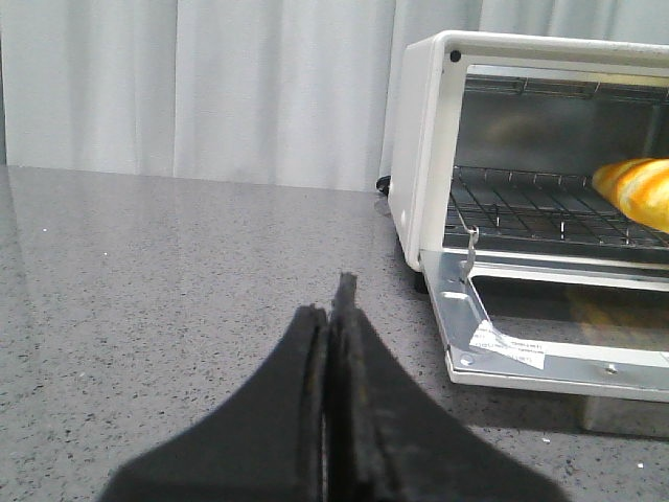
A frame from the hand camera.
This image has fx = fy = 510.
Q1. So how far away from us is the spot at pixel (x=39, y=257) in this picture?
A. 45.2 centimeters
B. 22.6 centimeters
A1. A. 45.2 centimeters

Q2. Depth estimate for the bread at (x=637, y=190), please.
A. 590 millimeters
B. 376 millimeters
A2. B. 376 millimeters

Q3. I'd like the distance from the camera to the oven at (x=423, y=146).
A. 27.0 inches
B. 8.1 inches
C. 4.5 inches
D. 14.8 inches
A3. D. 14.8 inches

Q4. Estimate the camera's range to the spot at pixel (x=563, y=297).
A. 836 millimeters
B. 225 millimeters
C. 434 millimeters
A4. C. 434 millimeters

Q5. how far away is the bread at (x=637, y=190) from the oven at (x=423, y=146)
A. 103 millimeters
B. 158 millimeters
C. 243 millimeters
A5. B. 158 millimeters

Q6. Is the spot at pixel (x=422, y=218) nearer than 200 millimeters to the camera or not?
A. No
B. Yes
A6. A. No

